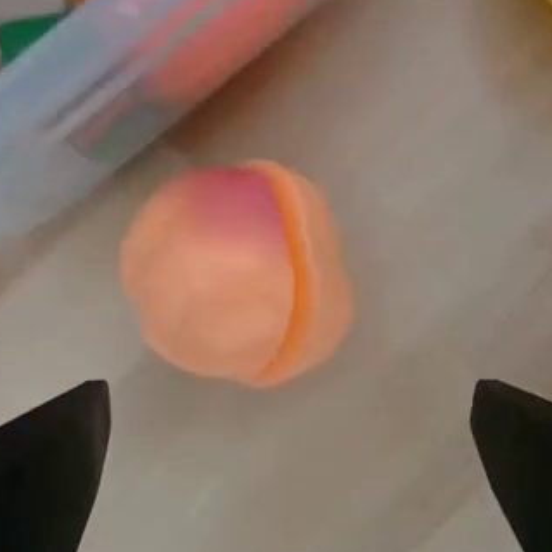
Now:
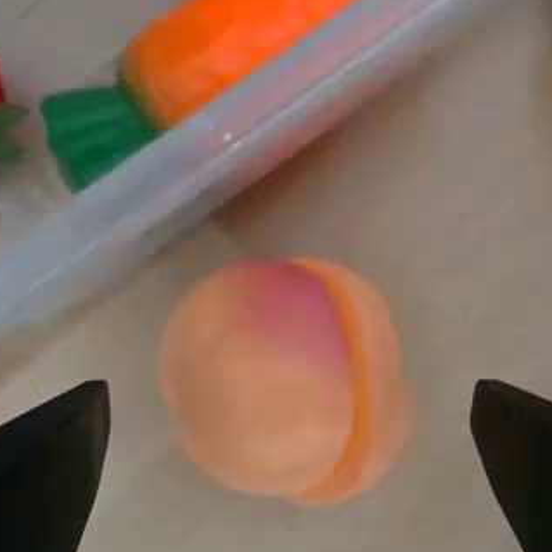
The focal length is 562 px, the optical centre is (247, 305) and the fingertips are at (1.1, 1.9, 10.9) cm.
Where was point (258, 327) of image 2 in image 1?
[206, 225]
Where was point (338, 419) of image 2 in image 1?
[280, 303]
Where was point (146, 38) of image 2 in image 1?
out of view
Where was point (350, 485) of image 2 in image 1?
[296, 366]
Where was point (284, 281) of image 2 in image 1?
[231, 184]
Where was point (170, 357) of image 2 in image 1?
[131, 261]
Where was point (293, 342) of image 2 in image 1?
[237, 234]
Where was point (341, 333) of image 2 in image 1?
[282, 224]
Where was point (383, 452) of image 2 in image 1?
[325, 333]
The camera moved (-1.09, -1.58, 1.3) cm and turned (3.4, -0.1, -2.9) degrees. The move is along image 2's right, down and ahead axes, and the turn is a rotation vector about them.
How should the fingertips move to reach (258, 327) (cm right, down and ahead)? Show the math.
Match in image 1: (206, 225)
Lens distortion: small
Corrected for the turn = (206, 225) rotated by (-3.4, 0.1, 2.9) degrees = (210, 257)
Parallax in y = 257 - 327 = -70 px
Pixels from centre = 257 - 305 = -48 px
Depth = (focal length * move down - pixels from centre * move ahead) / parallax = (562 * (-1.58) - (-48) * 1.3) / (-70) = (-887.96 - (-62.4)) / (-70) = -825.56 / (-70) = 11.8 cm
Right of the camera = (x - centre x) * depth / focal length = (258 - 247) * 11.8 / 562 = 0.2 cm
Down from the camera = (y - centre y) * depth / focal length = (327 - 305) * 11.8 / 562 = 0.5 cm
From the fingertips = (right, down, depth) - fingertips = (0.2, 0.5, 11.8) - (1.1, 1.9, 10.9) = (-0.9, -1.4, 0.9) cm
Would closing now pinch that exact spot? maybe
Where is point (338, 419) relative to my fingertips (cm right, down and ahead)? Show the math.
Match in image 1: (280, 303)
Lens distortion: small
Corrected for the turn = (280, 303) rotated by (-3.4, 0.1, 2.9) degrees = (280, 338)
Parallax in y = 338 - 419 = -81 px
Pixels from centre = 338 - 305 = 33 px
Depth = (focal length * move down - pixels from centre * move ahead) / parallax = (562 * (-1.58) - 33 * 1.3) / (-81) = (-887.96 - 42.9) / (-81) = -930.86 / (-81) = 11.5 cm
Right of the camera = (x - centre x) * depth / focal length = (338 - 247) * 11.5 / 562 = 1.9 cm
Down from the camera = (y - centre y) * depth / focal length = (419 - 305) * 11.5 / 562 = 2.3 cm
From the fingertips = (right, down, depth) - fingertips = (1.9, 2.3, 11.5) - (1.1, 1.9, 10.9) = (0.8, 0.4, 0.6) cm
Would closing now pinch that exact spot? yes
